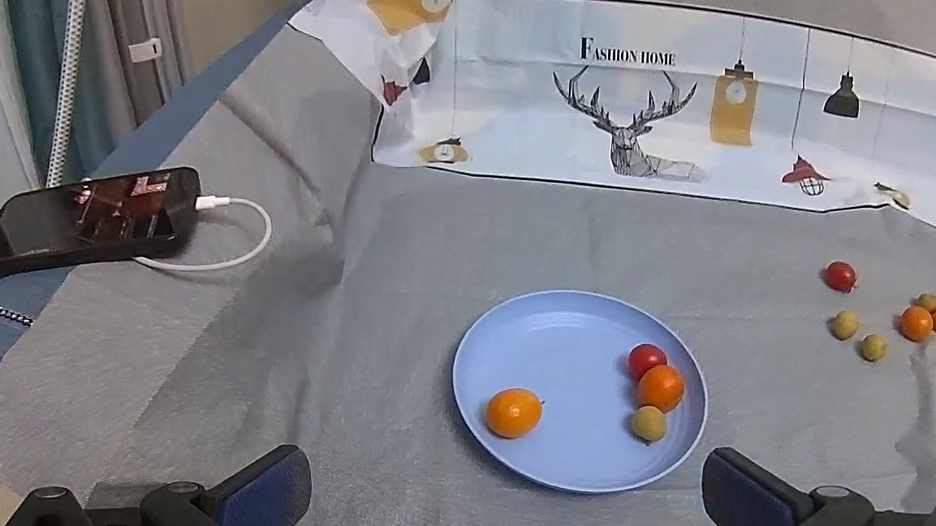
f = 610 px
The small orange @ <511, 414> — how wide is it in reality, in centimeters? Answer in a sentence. The small orange @ <511, 414> is approximately 4.0 cm in width.
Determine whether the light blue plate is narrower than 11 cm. no
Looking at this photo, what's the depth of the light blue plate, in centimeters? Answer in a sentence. The distance between the camera and the light blue plate comes out to 49.9 cm.
